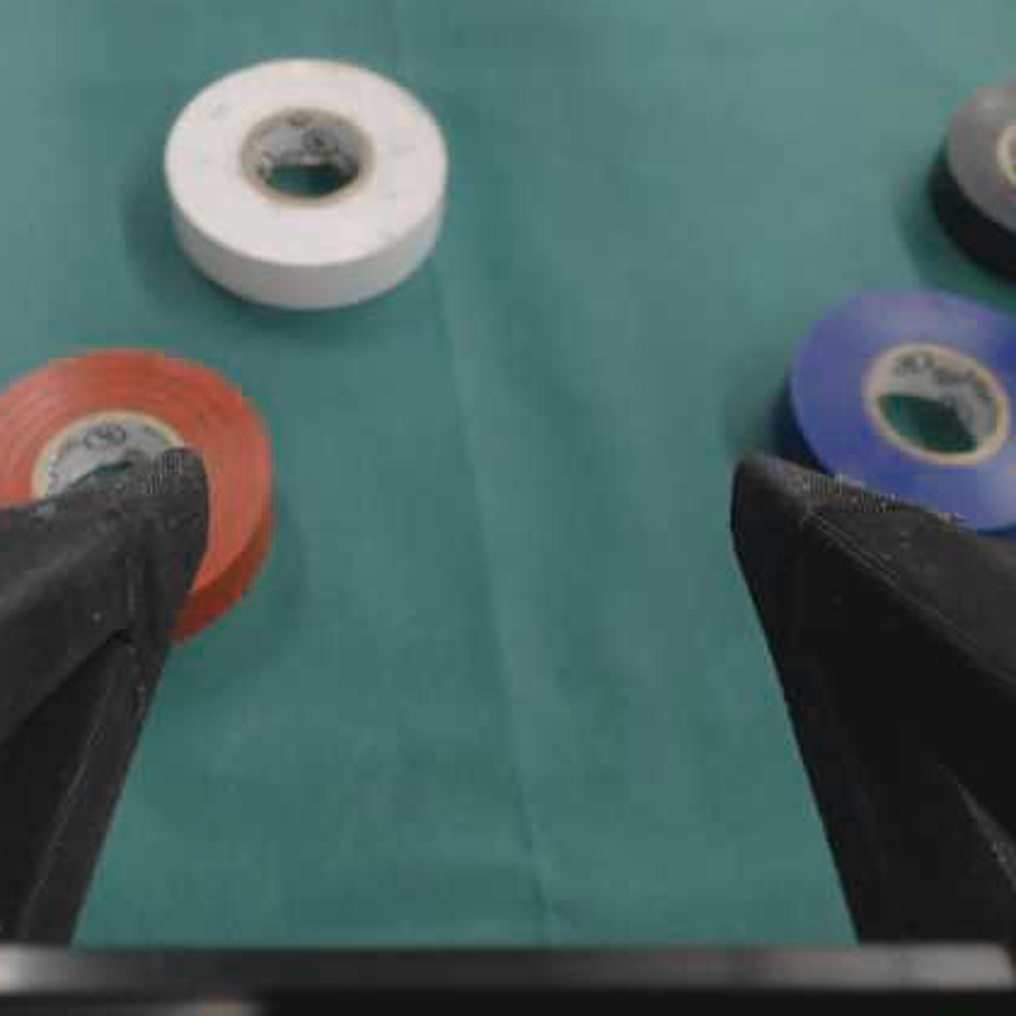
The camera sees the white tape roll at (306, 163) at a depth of 44.1 centimeters.
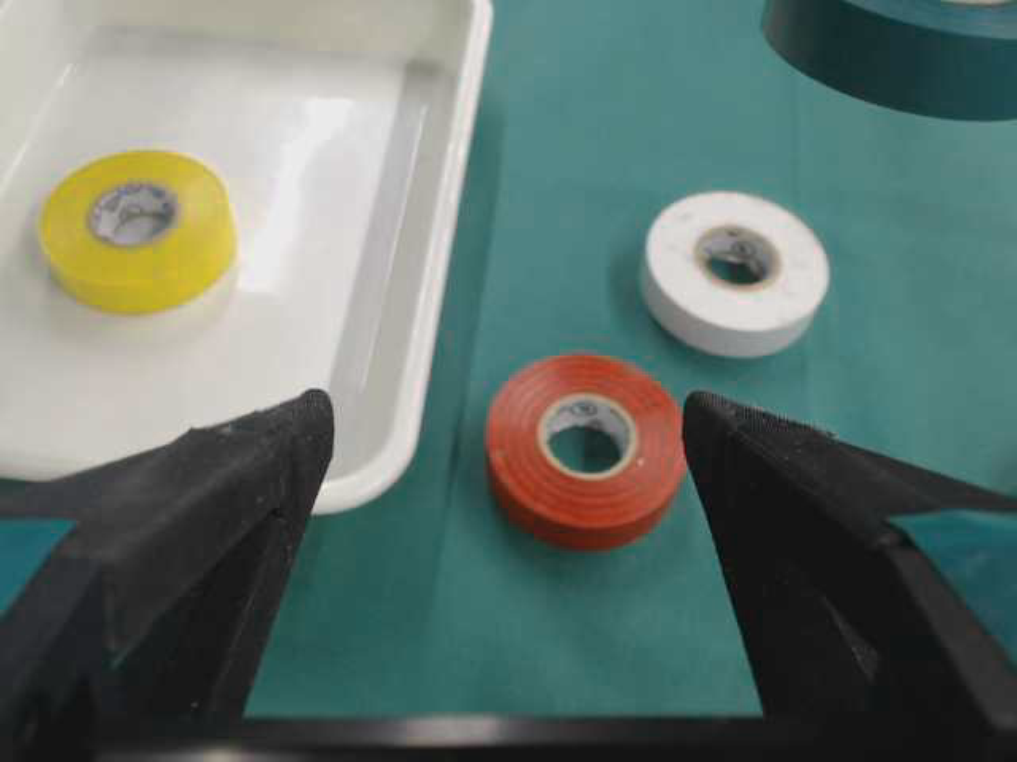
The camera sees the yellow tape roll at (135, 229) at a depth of 42.3 centimeters.
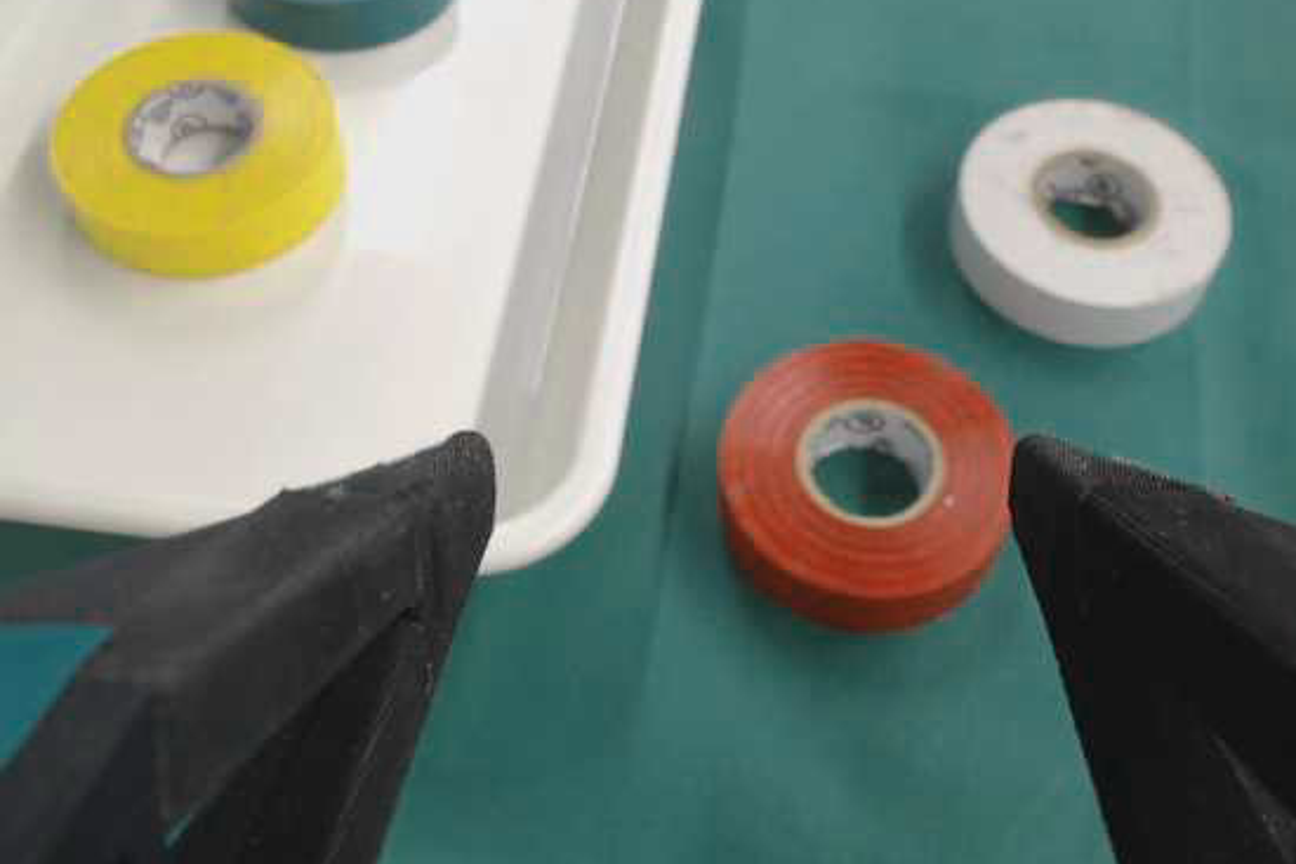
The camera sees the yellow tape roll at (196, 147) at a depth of 42.1 centimeters.
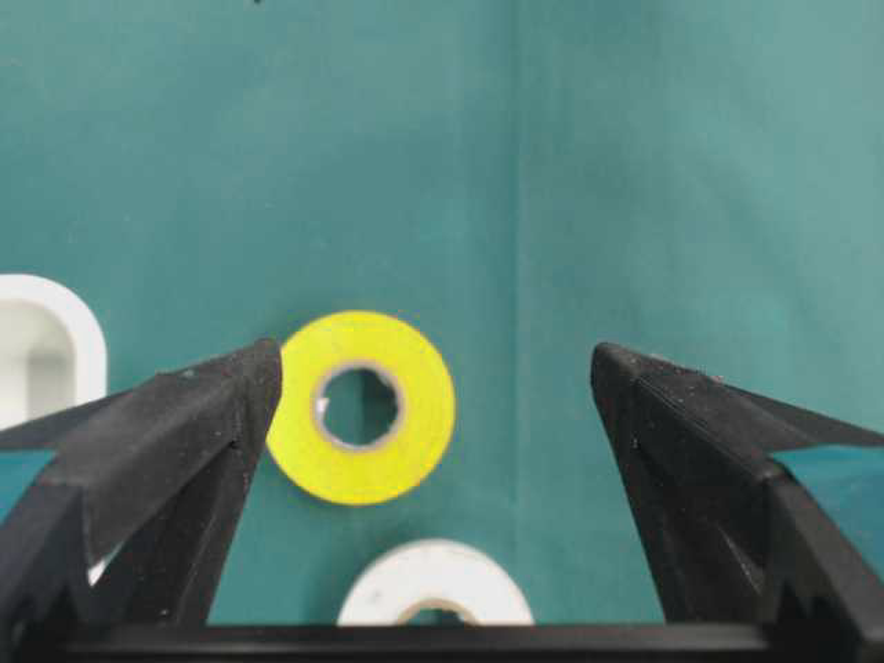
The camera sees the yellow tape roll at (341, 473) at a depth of 33.8 centimeters.
